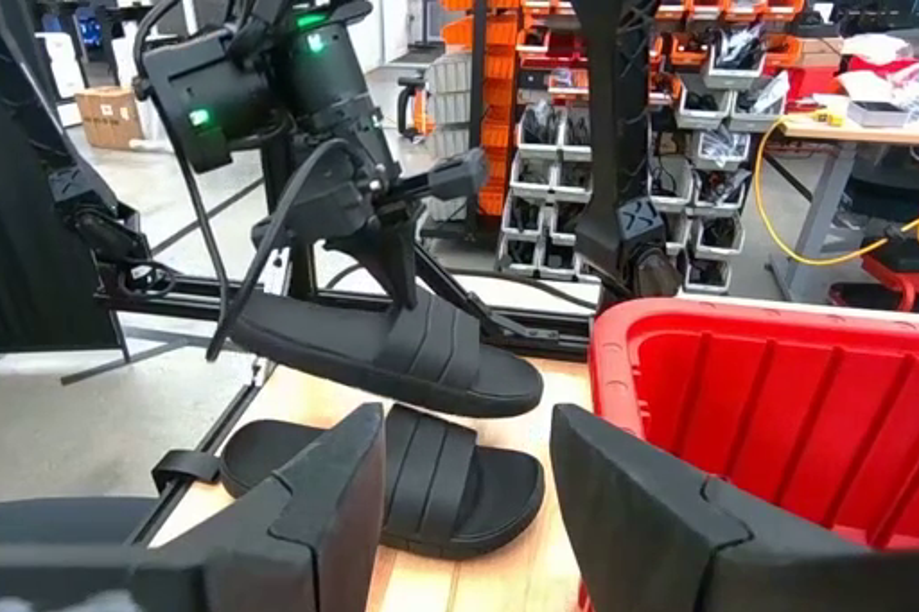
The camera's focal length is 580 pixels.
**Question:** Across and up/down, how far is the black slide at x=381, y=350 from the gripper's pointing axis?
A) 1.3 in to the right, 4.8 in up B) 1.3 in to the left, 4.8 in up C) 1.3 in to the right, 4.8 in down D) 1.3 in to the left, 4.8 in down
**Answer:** D) 1.3 in to the left, 4.8 in down

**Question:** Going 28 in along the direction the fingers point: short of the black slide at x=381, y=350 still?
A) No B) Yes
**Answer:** A) No

